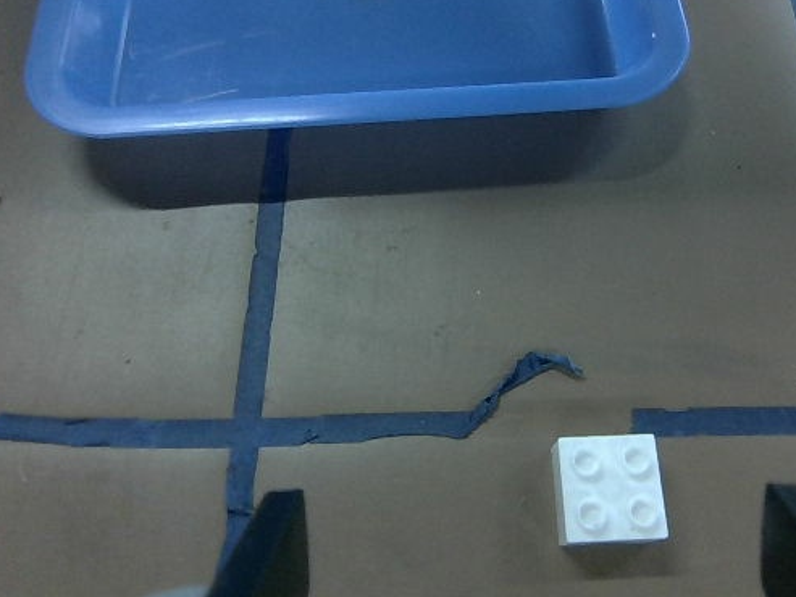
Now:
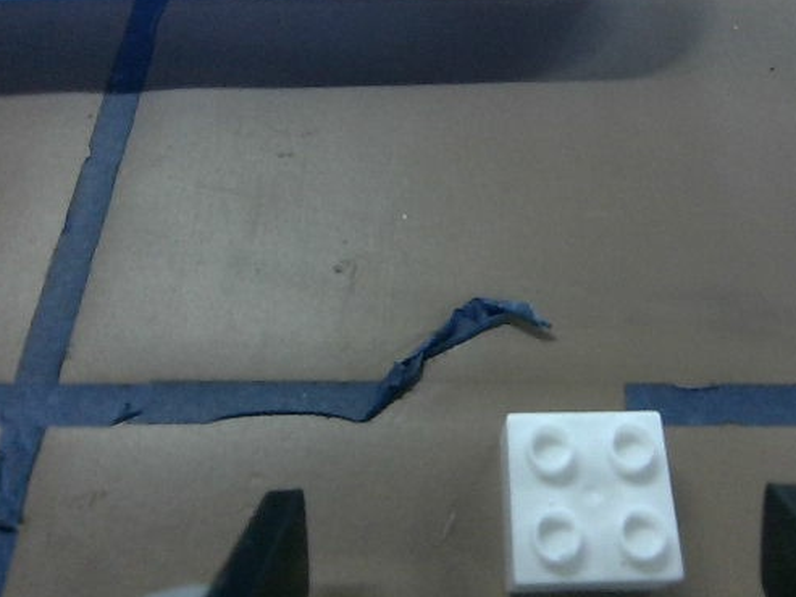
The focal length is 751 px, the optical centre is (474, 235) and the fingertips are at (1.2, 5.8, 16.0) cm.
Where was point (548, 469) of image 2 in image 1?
[585, 474]
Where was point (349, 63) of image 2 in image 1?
[430, 174]
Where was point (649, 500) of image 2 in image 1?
[647, 491]
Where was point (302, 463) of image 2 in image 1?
[425, 467]
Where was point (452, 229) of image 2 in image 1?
[512, 301]
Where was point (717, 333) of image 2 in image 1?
[694, 372]
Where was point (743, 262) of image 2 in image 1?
[712, 319]
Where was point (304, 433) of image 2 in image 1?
[425, 447]
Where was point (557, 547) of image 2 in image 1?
[592, 520]
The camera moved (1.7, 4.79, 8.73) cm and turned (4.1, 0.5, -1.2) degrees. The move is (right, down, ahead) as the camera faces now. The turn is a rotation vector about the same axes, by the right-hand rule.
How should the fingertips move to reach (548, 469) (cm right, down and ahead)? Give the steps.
Match in image 1: (585, 474)
Lens distortion: small
Without the rotation = (585, 474) rotated by (-4.1, -0.5, 1.2) degrees = (575, 537)
Disparity in y = 537 - 469 = 68 px
Pixels from centre = 537 - 235 = 302 px
Depth = (focal length * move down - pixels from centre * move ahead) / disparity = (751 * 4.79 - 302 * 8.73) / 68 = (3597.29 - 2636.46) / 68 = 960.83 / 68 = 14.1 cm
Right of the camera = (x - centre x) * depth / focal length = (548 - 474) * 14.1 / 751 = 1.4 cm
Down from the camera = (y - centre y) * depth / focal length = (469 - 235) * 14.1 / 751 = 4.4 cm
From the fingertips = (right, down, depth) - fingertips = (1.4, 4.4, 14.1) - (1.2, 5.8, 16.0) = (0.2, -1.4, -1.9) cm
Would closing now pinch that exact spot? maybe
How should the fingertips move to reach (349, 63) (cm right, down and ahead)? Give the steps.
Match in image 1: (430, 174)
Lens distortion: small
Without the rotation = (430, 174) rotated by (-4.1, -0.5, 1.2) degrees = (424, 227)
Disparity in y = 227 - 63 = 164 px
Pixels from centre = 227 - 235 = -8 px
Depth = (focal length * move down - pixels from centre * move ahead) / disparity = (751 * 4.79 - (-8) * 8.73) / 164 = (3597.29 - (-69.84)) / 164 = 3667.13 / 164 = 22.4 cm
Right of the camera = (x - centre x) * depth / focal length = (349 - 474) * 22.4 / 751 = -3.7 cm
Down from the camera = (y - centre y) * depth / focal length = (63 - 235) * 22.4 / 751 = -5.1 cm
From the fingertips = (right, down, depth) - fingertips = (-3.7, -5.1, 22.4) - (1.2, 5.8, 16.0) = (-4.9, -10.9, 6.4) cm
Would closing now pinch that exact spot? no
